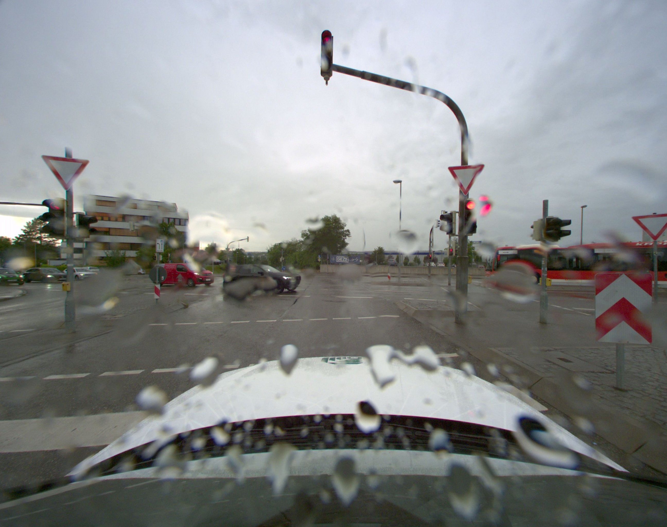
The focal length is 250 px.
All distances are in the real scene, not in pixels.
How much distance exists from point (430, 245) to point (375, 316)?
26332 millimetres

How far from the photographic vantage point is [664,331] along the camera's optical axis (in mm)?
5899

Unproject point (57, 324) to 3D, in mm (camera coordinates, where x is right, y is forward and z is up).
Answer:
(-7308, 6492, -1600)

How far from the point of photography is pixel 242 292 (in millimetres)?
14636

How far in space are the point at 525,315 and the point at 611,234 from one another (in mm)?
3533

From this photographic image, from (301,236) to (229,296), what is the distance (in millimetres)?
55718

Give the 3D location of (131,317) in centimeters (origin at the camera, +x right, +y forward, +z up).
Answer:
(-567, 685, -150)

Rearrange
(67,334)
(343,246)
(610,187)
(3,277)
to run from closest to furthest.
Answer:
(67,334)
(610,187)
(3,277)
(343,246)

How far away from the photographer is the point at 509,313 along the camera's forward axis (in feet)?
26.2

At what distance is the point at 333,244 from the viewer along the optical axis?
4992 centimetres

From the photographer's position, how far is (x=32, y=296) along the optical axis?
1356cm

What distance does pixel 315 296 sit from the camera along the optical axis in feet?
38.6

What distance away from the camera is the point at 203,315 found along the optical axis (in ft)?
25.4

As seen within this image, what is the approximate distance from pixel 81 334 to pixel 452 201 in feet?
30.4

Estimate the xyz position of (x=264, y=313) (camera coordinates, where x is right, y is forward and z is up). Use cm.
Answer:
(-230, 781, -159)

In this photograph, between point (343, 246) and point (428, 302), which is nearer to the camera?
point (428, 302)

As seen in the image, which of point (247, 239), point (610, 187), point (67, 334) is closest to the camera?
point (67, 334)

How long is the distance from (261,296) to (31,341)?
7.75m

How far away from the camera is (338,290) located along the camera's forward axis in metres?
14.6

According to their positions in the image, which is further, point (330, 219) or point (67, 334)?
point (330, 219)

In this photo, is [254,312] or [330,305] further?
[330,305]

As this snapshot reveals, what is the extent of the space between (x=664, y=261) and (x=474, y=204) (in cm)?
2156

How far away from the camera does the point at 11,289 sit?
1730cm
